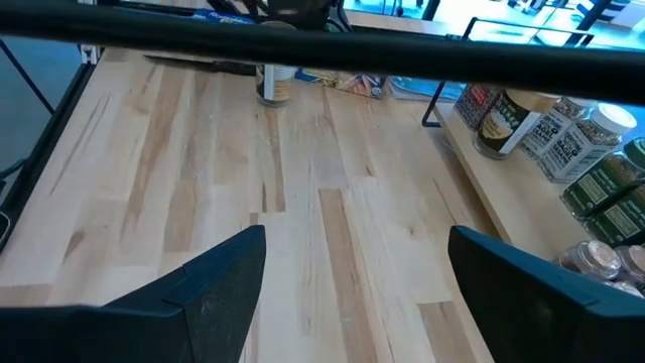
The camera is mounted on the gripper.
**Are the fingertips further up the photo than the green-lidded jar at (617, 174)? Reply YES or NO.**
NO.

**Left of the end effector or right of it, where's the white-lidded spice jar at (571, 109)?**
Should be right.

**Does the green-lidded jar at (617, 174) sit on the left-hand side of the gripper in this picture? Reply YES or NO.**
NO

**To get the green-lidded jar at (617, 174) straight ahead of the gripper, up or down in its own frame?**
It's down in the gripper's frame.

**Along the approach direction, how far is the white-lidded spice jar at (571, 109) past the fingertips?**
33.0 cm.

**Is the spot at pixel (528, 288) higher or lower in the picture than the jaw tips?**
In the picture, the spot at pixel (528, 288) appears lower than the jaw tips.

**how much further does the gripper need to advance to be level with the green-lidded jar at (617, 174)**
Estimated 25.3 cm.

